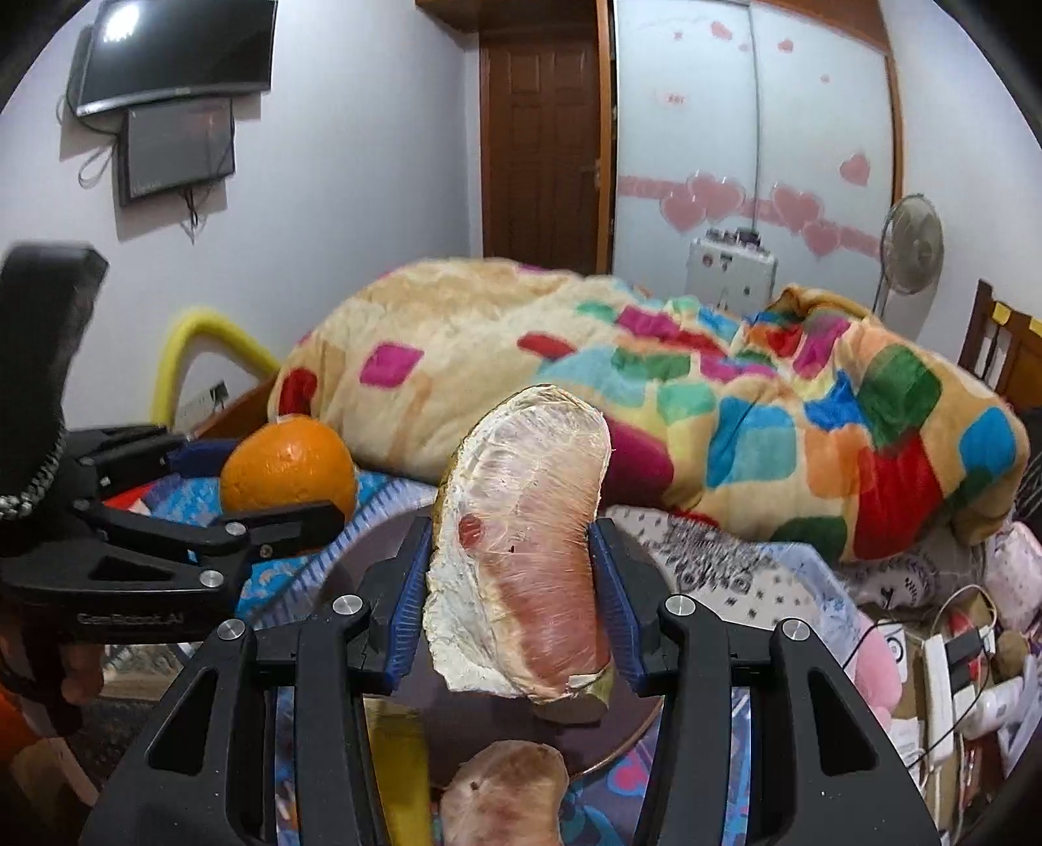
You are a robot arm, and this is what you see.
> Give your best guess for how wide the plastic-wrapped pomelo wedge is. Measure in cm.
~3.9 cm
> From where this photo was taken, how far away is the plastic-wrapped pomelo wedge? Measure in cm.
~9.4 cm
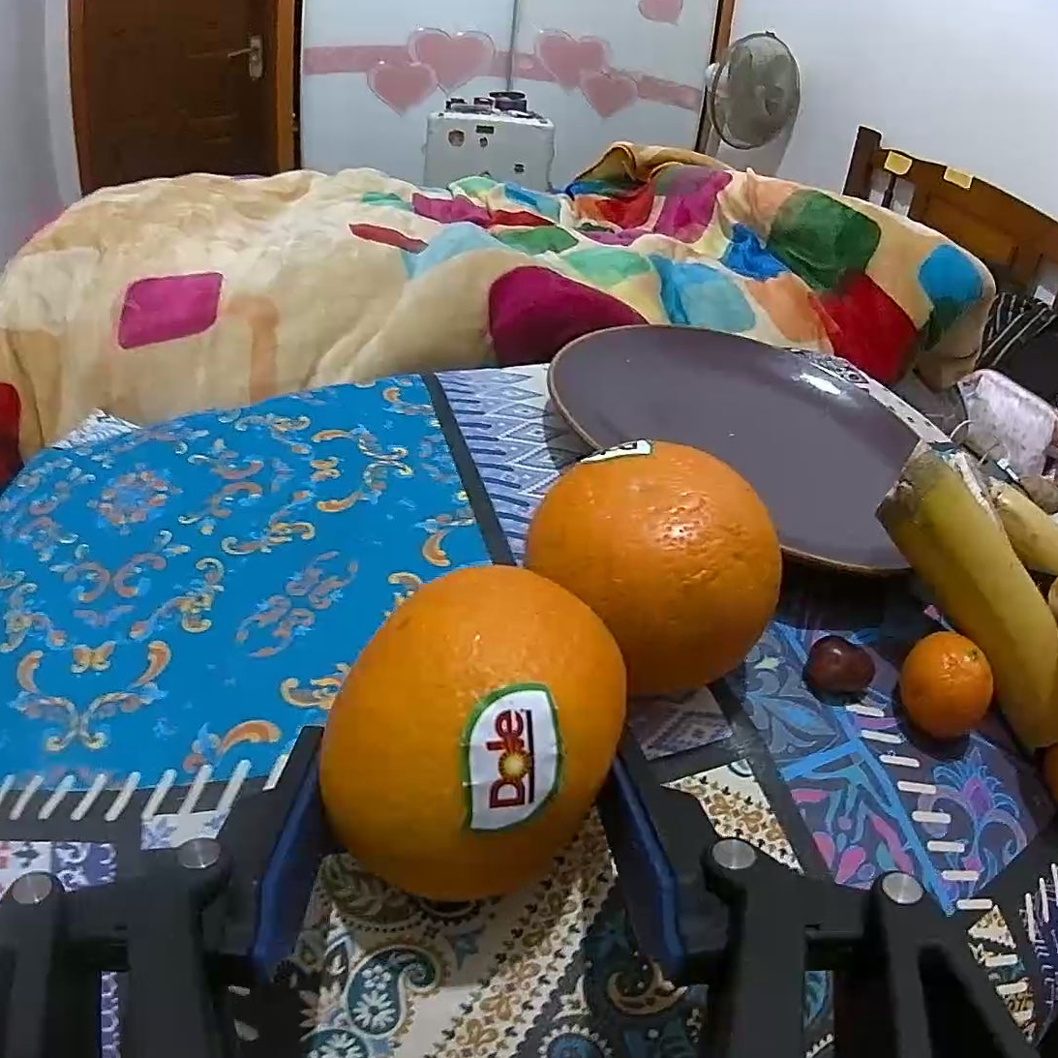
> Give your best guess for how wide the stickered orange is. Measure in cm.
~4.5 cm
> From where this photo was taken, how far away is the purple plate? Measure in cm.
~25.6 cm
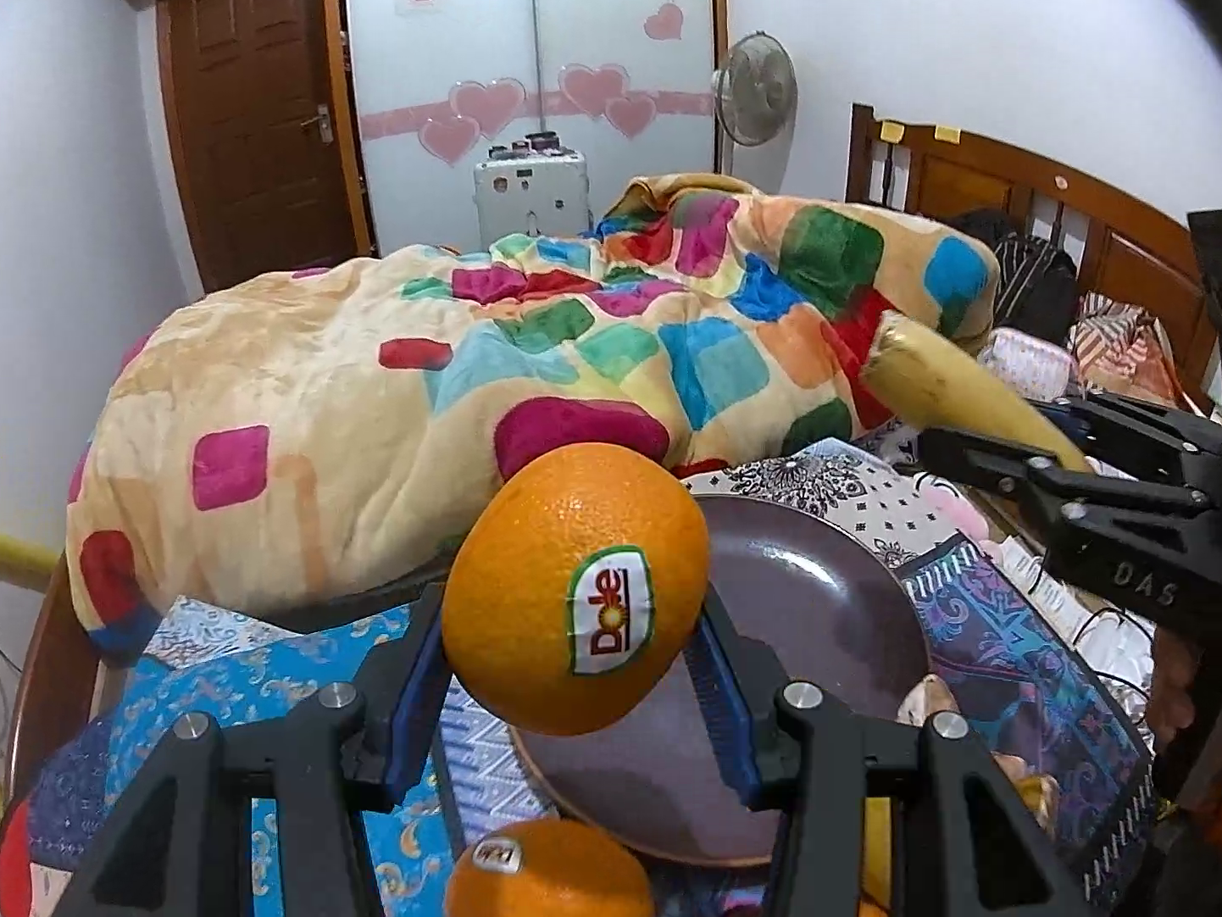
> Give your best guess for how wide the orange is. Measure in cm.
~4.4 cm
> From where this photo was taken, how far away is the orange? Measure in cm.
~8.3 cm
